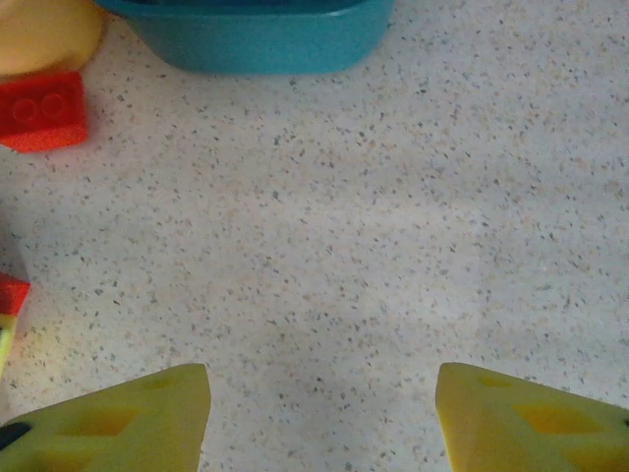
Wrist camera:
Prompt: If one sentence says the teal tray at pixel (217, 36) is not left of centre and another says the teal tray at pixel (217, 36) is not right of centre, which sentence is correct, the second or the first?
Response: the second

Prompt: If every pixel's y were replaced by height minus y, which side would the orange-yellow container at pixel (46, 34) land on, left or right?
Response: left

